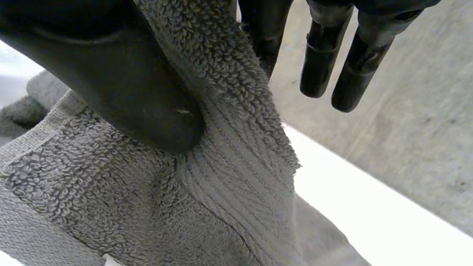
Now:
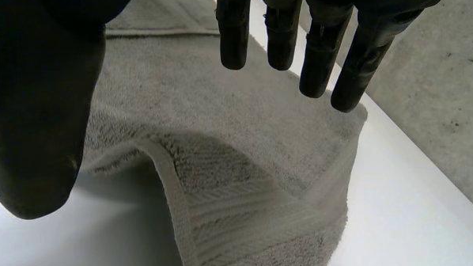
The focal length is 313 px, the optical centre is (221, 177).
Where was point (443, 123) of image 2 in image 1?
[448, 185]
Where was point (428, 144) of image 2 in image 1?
[441, 208]
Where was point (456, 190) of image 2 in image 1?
out of view
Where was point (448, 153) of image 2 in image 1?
[466, 213]
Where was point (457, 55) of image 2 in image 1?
[436, 119]
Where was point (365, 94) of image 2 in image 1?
[360, 170]
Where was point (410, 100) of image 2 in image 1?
[406, 167]
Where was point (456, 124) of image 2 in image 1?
[462, 183]
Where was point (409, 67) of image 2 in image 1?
[394, 137]
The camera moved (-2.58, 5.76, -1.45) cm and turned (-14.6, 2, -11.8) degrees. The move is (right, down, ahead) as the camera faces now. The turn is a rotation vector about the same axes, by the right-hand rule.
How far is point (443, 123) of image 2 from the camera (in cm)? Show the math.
Match in image 1: (448, 185)
Lens distortion: small
Corrected for the turn = (448, 185) rotated by (14.6, -2, 11.8) degrees = (435, 151)
Shift in y = 151 - 123 = 28 px
Pixels from centre = 151 - 177 = -26 px
Depth = (focal length × move down - pixels from centre × move ahead) / shift = (313 × 5.76 - (-26) × (-1.45)) / 28 = (1802.88 - 37.7) / 28 = 1765.18 / 28 = 63.0 cm
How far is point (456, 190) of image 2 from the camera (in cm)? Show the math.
Match in image 1: out of view, so can't triangulate
Estimated depth ≈ 60.8 cm
